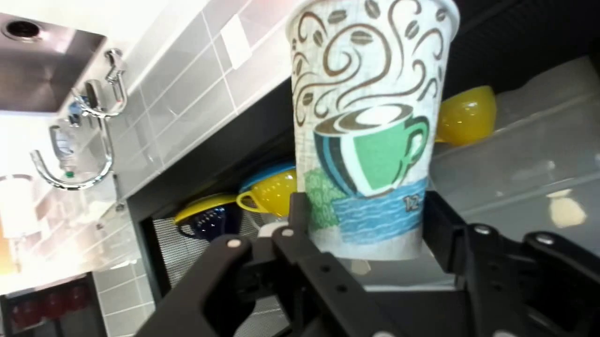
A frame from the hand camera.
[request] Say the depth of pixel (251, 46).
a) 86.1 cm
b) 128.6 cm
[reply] a) 86.1 cm
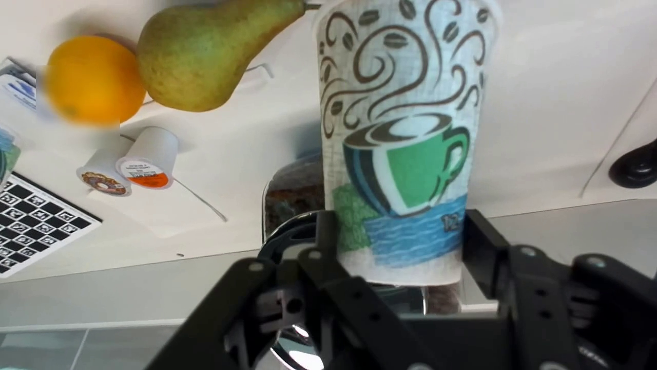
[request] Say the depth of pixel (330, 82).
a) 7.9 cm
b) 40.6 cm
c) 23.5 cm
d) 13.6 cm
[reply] d) 13.6 cm
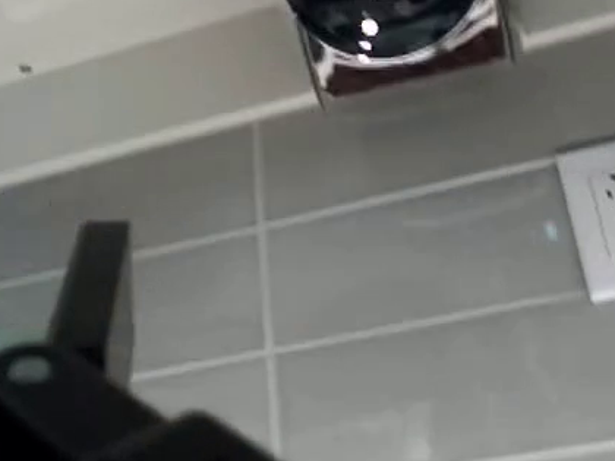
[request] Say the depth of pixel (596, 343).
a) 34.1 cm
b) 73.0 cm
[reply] b) 73.0 cm
